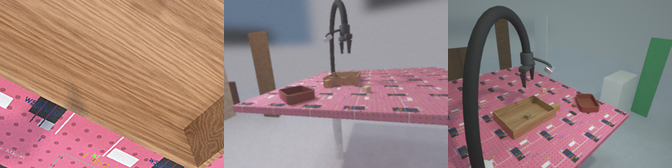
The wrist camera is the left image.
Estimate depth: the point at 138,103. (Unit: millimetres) 348 millimetres
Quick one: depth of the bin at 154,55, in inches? 12 inches
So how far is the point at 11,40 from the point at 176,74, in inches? 6 inches
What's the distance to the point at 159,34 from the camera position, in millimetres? 304 millimetres
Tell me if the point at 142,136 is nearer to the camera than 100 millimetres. No
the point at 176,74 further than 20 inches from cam No
